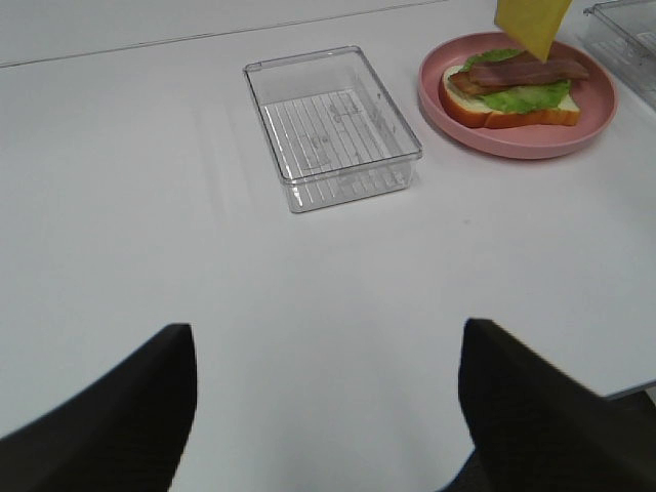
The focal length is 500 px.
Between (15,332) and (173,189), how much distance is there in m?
0.179

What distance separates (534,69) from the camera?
21.66 inches

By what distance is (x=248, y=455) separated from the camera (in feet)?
1.099

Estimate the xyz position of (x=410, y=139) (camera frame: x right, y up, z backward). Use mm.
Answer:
(79, 79, -476)

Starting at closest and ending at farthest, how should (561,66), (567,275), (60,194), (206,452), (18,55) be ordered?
(206,452), (567,275), (60,194), (561,66), (18,55)

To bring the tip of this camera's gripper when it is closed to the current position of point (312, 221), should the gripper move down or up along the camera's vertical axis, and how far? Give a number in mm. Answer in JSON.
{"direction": "up", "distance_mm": 33}

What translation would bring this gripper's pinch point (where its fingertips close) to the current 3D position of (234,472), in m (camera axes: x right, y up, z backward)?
(-0.059, -0.128, -0.208)

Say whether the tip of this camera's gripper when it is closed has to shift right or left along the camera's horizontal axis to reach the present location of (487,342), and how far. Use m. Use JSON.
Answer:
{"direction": "right", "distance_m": 0.033}

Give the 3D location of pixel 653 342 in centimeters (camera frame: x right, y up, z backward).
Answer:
(24.7, -9.0, -38.6)

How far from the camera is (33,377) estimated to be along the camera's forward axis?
0.371m

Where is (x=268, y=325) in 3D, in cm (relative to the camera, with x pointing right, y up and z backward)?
(-4.6, -8.0, -39.7)

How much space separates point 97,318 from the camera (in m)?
0.403

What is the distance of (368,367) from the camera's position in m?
0.374

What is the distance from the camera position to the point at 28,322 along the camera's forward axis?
401mm

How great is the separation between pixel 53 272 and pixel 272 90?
294mm

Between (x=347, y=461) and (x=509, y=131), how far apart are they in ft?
1.225

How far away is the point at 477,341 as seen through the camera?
0.108 metres

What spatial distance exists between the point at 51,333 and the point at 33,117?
11.39 inches

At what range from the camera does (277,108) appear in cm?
57.8

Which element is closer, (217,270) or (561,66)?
(217,270)

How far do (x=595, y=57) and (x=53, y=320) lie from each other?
2.169 feet

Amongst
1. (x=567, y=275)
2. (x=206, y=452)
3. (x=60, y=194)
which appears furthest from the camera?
(x=60, y=194)

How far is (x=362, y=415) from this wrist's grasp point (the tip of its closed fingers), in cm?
25.3

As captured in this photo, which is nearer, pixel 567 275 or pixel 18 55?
pixel 567 275

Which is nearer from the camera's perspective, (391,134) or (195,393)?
(195,393)

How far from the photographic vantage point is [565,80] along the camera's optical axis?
0.547m

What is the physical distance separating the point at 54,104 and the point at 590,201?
579 millimetres
